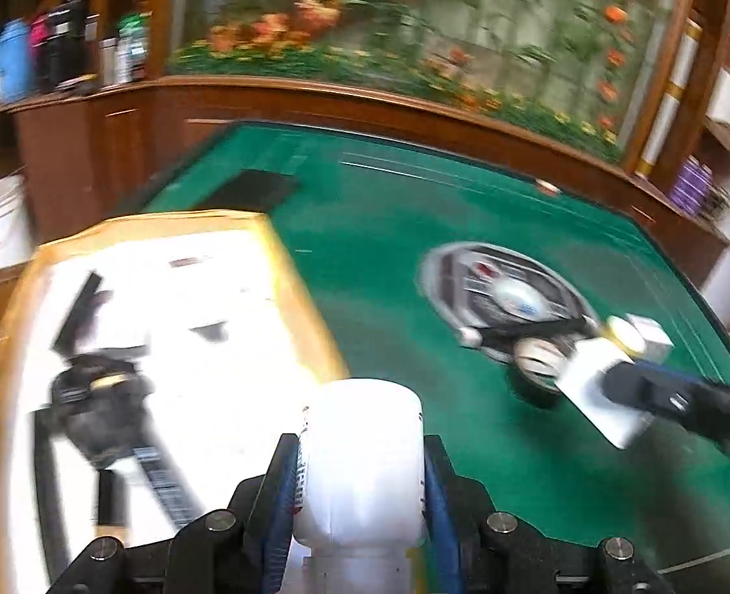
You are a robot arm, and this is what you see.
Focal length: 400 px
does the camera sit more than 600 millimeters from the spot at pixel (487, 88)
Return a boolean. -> true
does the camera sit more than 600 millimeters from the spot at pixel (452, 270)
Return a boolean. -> false
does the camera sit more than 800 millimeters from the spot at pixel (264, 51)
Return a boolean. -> true
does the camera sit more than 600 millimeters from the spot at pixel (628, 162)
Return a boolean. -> true
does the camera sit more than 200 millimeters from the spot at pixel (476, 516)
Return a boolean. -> false
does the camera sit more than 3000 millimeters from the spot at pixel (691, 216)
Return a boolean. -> false
